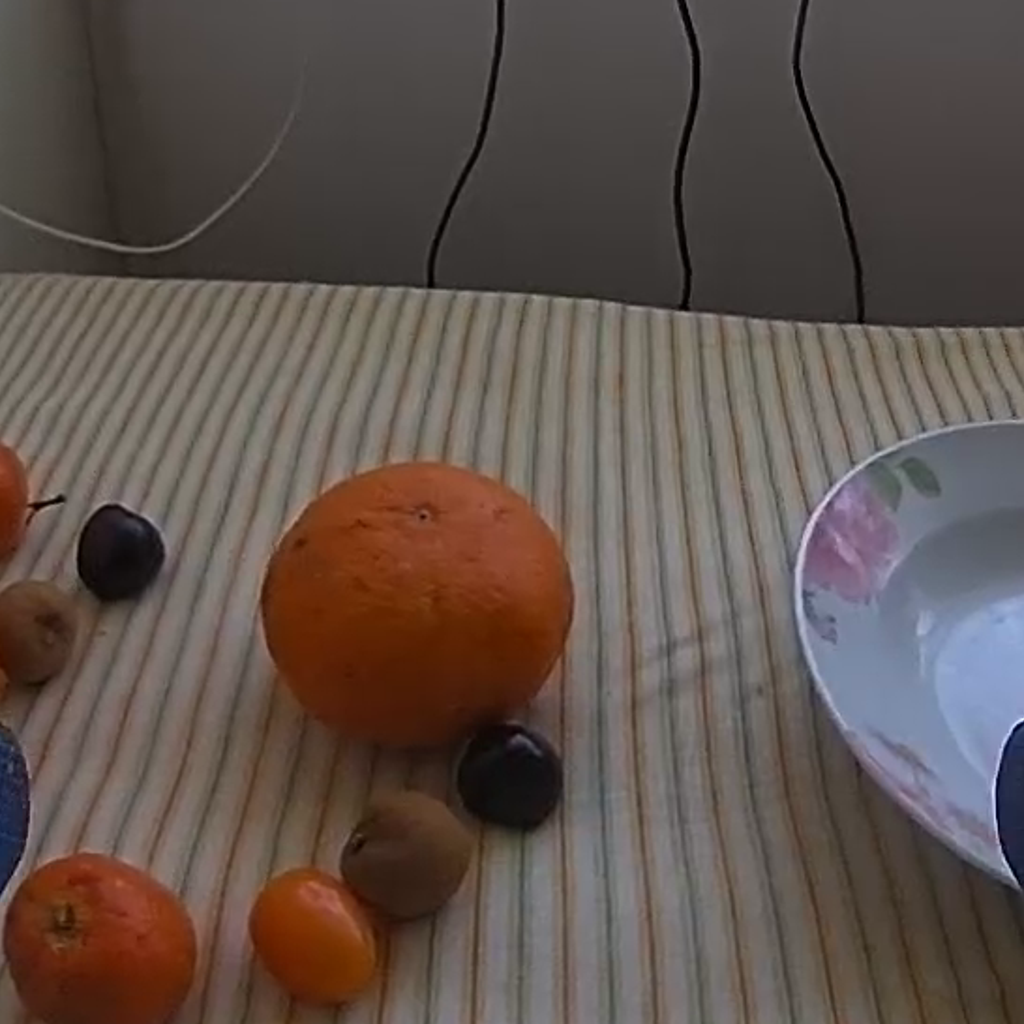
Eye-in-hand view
**Reading the picture as a north-up map, is the kiwi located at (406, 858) further south than the orange located at (417, 604)?
A. yes
B. no**
A.

**Standing equally far from each, which of the kiwi or the orange located at (417, 604) would call for the shorter focal length to fill the shot?
A. the kiwi
B. the orange**
B.

